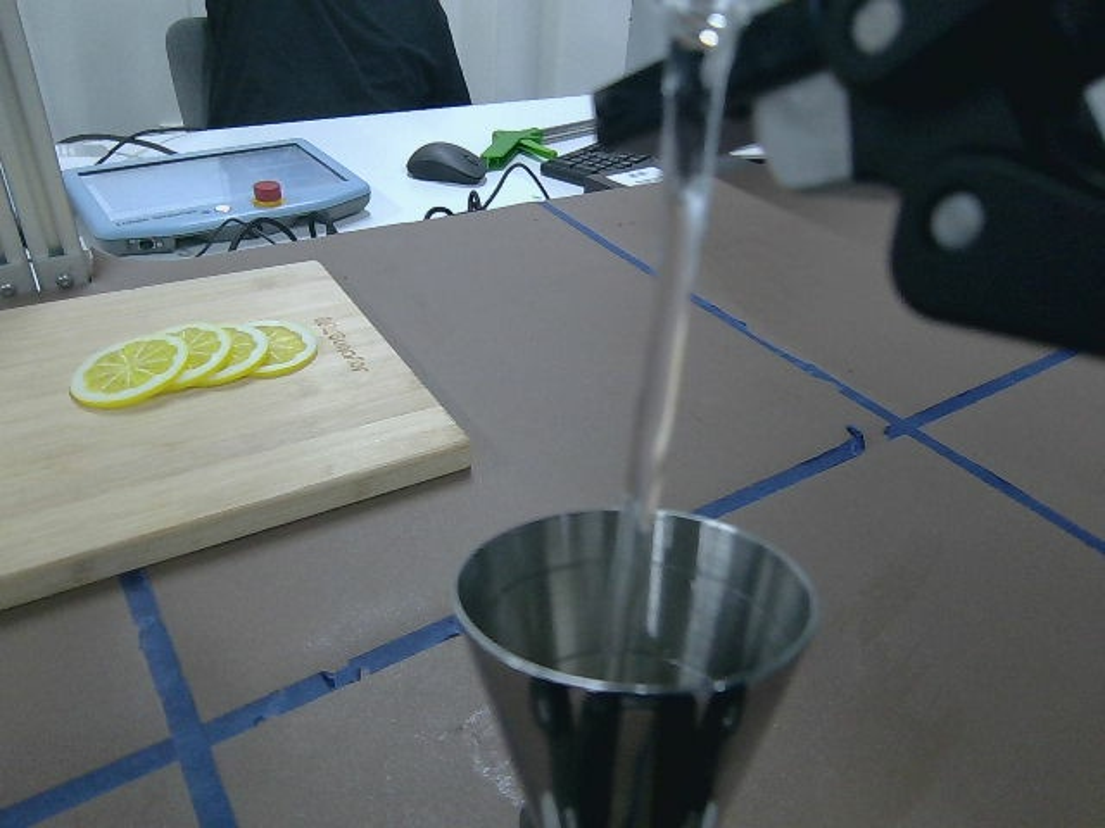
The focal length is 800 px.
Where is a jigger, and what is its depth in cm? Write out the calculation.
Pixel: (646, 749)
Endpoints: (479, 669), (791, 669)
Size in pixels = 791 - 479 = 312 px
Actual size: about 5.2 cm
Distance from the camera = focal length * actual size / size in pixels = 800 * 5.2 / 312 = 13.3 cm
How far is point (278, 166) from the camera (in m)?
0.977
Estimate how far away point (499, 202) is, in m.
1.018
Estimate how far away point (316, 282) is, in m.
0.530
